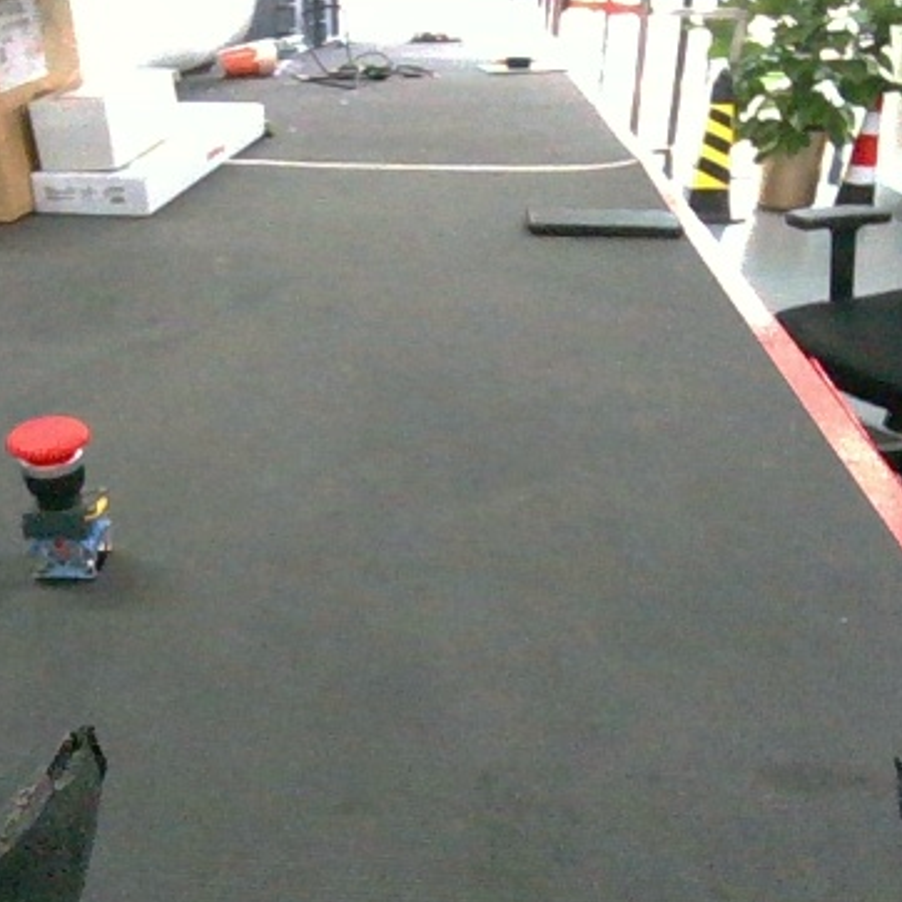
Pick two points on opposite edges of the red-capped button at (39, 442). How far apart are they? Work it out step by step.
Actual span ≈ 3.8 cm
Endpoints: (6, 442), (85, 442)
Span in the image = 85 - 6 = 79 px
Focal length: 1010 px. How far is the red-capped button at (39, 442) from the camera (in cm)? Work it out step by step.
Distance from the camera = focal length × actual span / span in the image = 1010 × 3.8 / 79 = 48.6 cm
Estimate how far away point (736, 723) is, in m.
0.428
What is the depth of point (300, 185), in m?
1.295
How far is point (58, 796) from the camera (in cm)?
8.8
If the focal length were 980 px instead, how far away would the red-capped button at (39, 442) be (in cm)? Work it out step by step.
Distance from the camera = focal length × actual span / span in the image = 980 × 3.8 / 79 = 47.1 cm
